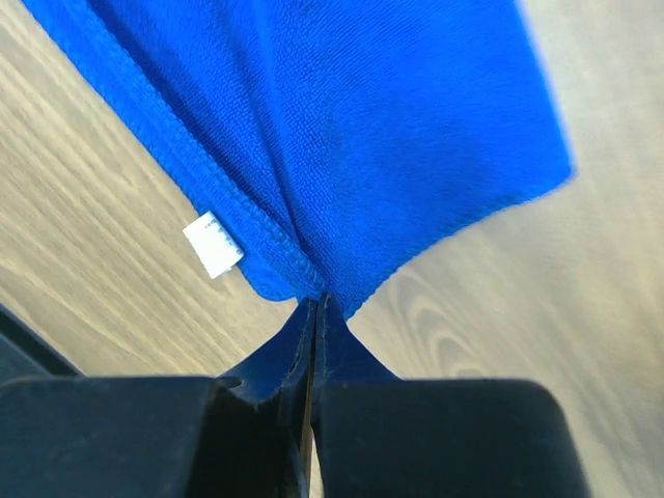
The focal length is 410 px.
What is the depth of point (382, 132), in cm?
15.7
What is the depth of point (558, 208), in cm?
16.7
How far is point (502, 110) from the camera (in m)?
0.149
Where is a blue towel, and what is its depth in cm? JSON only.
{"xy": [344, 130], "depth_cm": 15.7}
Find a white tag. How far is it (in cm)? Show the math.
Pixel: (218, 251)
Edges: (195, 221), (230, 269)
Size in the image = sqrt((230 - 195)^2 + (269 - 221)^2) = 59 px
True size ≈ 2.5 cm
Depth = focal length * true size / size in the image = 410 * 2.5 / 59 = 17.4 cm
